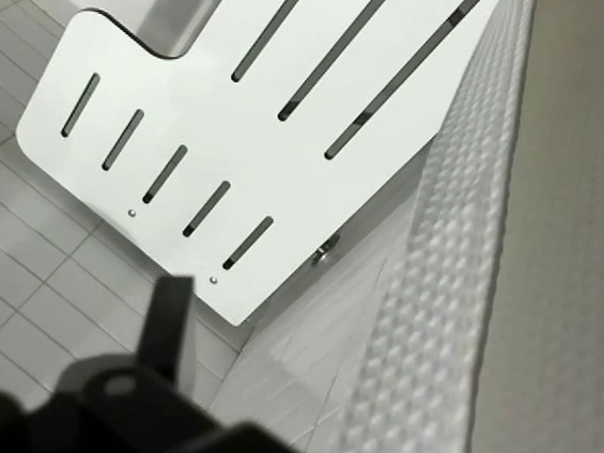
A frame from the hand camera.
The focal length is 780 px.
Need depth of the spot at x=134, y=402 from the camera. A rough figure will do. 109 mm
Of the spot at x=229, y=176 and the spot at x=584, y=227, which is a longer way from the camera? the spot at x=229, y=176
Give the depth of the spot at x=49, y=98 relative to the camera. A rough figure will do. 1283 mm
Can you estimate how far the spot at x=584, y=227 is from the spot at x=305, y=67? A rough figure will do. 897 mm
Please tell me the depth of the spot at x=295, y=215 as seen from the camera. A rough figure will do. 1247 mm
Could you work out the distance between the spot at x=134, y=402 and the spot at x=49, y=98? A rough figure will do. 1262 mm
